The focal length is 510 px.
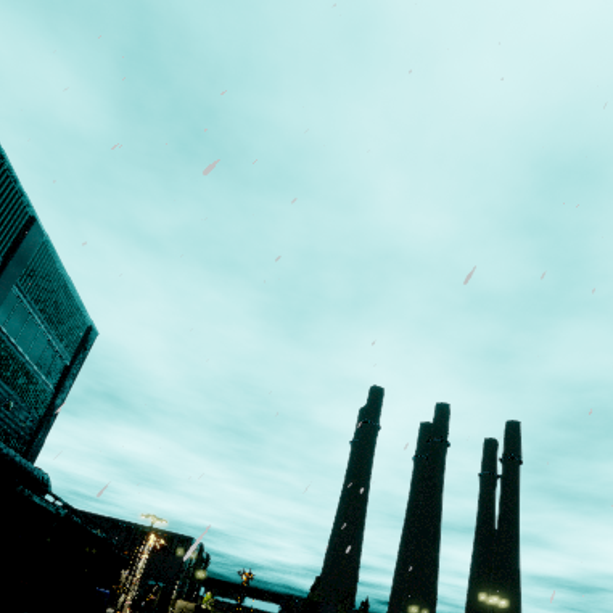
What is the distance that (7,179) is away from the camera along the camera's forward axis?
19.4m

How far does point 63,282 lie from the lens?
24.5 meters

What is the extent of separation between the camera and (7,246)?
20.0 m

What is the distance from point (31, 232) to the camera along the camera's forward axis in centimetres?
2100

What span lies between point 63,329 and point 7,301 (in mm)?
4597

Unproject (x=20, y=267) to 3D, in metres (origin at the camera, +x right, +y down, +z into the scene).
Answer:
(-10.95, -1.25, 20.68)

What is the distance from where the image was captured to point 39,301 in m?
22.8

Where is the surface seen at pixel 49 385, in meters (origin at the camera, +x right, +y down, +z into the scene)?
(-12.23, 4.00, 24.83)

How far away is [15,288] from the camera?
21.0 metres

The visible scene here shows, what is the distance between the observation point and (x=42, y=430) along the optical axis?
24567mm

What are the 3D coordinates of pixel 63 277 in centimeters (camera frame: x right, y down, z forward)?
(-1101, -105, 2437)

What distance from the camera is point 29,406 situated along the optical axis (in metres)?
23.5

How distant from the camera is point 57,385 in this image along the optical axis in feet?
84.3
